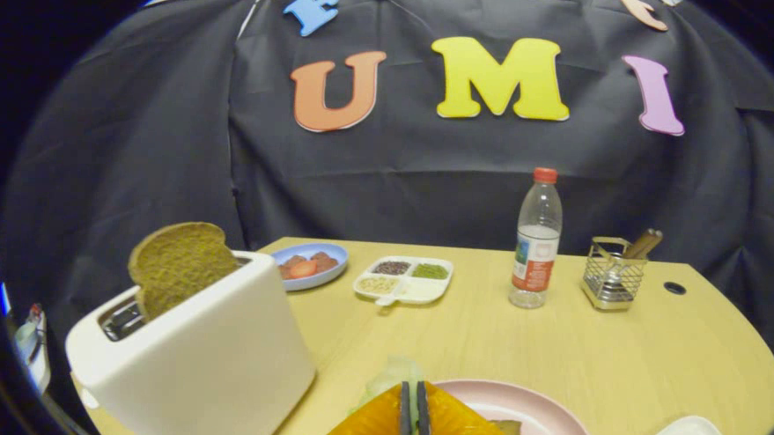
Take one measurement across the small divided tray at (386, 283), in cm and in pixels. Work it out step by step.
Actual size ≈ 16.3 cm
Opposite edges: (358, 275), (448, 283)
Apparent size = √((448 − 358)² + (283 − 275)²) = 90 px
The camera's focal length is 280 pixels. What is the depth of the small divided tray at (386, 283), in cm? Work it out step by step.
Depth = focal length × actual size / apparent size = 280 × 16.3 / 90 = 50.7 cm
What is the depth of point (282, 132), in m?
0.71
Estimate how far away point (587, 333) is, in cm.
33.6
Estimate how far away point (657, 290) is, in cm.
41.6
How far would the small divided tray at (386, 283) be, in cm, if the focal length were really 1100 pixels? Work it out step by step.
Depth = focal length × actual size / apparent size = 1100 × 16.3 / 90 = 199.2 cm
